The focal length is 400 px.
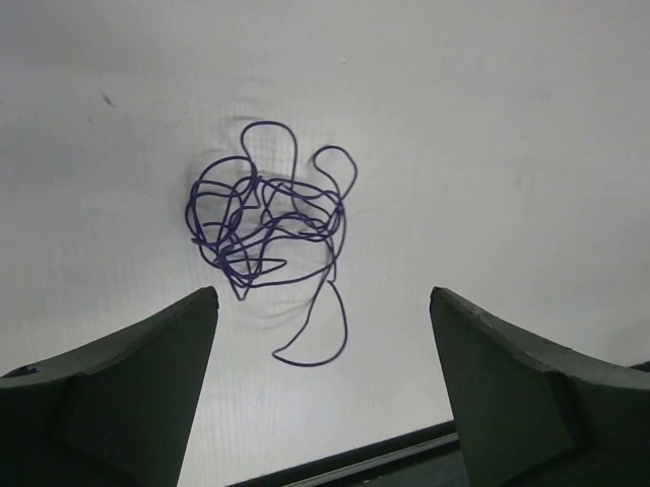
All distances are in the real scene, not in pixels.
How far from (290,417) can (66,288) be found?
0.180 m

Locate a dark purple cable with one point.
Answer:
(266, 221)

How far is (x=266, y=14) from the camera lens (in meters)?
0.217

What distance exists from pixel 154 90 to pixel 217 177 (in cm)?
5.5

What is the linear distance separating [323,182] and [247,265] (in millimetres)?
72

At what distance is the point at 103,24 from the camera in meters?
0.189

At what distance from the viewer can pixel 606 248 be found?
0.408m

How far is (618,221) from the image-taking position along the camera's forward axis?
40.3cm

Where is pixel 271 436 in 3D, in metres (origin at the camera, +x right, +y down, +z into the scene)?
(-0.042, 0.142, 0.302)

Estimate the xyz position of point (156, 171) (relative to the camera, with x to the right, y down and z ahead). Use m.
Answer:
(-0.093, -0.043, 0.217)

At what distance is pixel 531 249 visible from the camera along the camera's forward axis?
36.1cm

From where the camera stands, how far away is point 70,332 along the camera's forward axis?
0.223 m

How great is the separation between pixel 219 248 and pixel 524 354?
19.4 centimetres

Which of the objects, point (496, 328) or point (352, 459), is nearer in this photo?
point (496, 328)

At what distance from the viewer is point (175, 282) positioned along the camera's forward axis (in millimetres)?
239

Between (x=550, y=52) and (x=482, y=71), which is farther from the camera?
(x=550, y=52)

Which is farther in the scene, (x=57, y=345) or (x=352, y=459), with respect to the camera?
(x=352, y=459)

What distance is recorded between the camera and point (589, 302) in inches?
16.72
